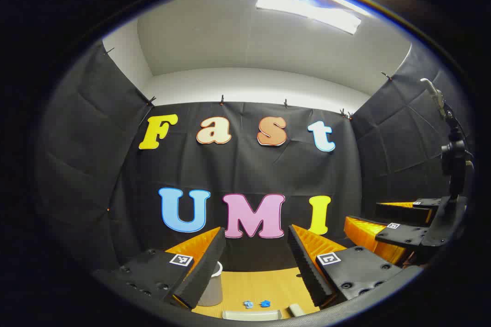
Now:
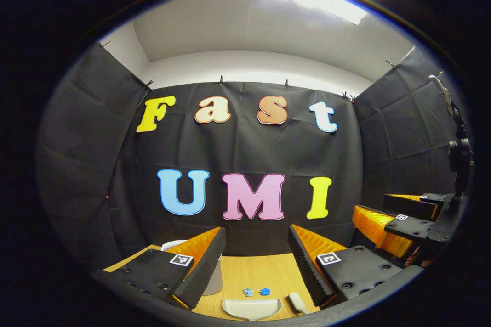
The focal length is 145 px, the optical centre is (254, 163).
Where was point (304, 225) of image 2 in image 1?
hidden
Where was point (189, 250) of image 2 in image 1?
on the gripper
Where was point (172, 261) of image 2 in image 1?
on the gripper
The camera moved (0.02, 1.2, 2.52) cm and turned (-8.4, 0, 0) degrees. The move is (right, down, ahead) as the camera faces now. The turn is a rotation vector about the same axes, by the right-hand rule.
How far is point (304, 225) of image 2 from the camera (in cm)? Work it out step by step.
In image 1: hidden, so can't triangulate
Estimated depth ≈ 89.4 cm
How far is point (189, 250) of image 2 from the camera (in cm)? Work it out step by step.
In image 1: it moves with the camera, so can't triangulate
Estimated depth ≈ 8.2 cm
